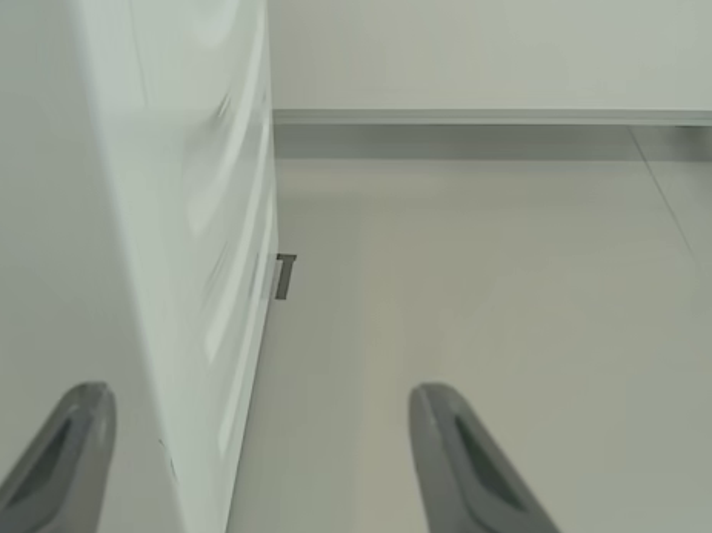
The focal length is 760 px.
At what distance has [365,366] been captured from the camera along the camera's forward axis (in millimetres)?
714

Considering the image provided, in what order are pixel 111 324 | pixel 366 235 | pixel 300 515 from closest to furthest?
pixel 111 324, pixel 300 515, pixel 366 235

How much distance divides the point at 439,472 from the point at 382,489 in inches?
20.71

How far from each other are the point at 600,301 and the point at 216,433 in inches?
18.60

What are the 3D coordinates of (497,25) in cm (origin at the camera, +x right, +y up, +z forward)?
(15.6, 27.1, 91.9)

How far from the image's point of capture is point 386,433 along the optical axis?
0.646m

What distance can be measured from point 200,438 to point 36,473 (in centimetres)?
36.5

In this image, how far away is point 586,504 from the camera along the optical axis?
602 mm

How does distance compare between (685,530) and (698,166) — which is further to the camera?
(698,166)

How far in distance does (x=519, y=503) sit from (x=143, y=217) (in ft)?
0.840

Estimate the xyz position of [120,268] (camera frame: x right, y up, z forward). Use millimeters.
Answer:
(-96, 0, 301)

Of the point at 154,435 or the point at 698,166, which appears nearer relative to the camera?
the point at 154,435

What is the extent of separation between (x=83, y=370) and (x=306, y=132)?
2.593ft

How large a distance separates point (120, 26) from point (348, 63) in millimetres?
682

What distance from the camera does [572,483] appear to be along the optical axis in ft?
2.023

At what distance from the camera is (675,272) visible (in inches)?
33.67

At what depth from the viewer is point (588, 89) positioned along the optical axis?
0.977 m

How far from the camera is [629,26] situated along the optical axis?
3.056 feet

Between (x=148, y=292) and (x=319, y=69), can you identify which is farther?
(x=319, y=69)

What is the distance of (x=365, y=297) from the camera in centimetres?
79.7

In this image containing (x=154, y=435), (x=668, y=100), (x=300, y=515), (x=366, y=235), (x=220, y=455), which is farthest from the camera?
(x=668, y=100)

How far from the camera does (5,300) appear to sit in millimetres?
309

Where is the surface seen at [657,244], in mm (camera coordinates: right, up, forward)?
(326, 21, 897)
